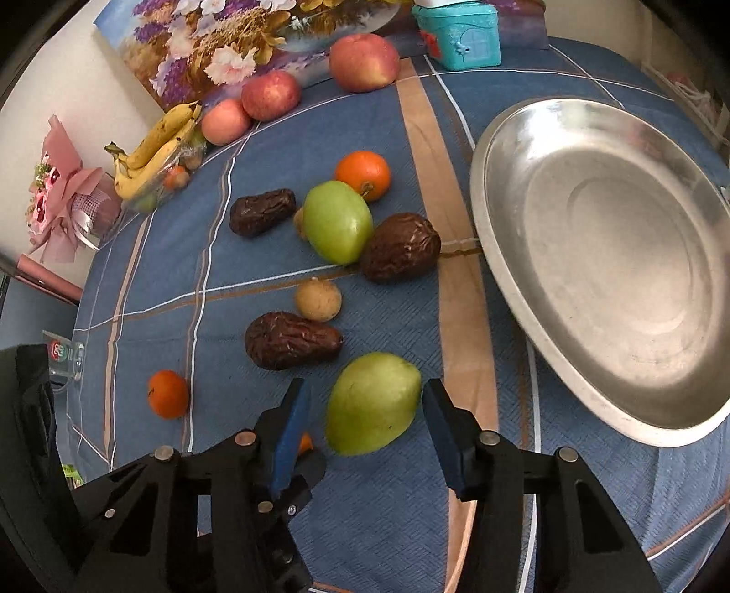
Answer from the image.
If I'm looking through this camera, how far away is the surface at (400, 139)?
approx. 18.4 centimeters

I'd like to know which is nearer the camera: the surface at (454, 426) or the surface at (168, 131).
the surface at (454, 426)

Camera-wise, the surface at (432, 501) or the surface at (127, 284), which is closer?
the surface at (432, 501)

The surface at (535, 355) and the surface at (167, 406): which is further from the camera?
the surface at (167, 406)

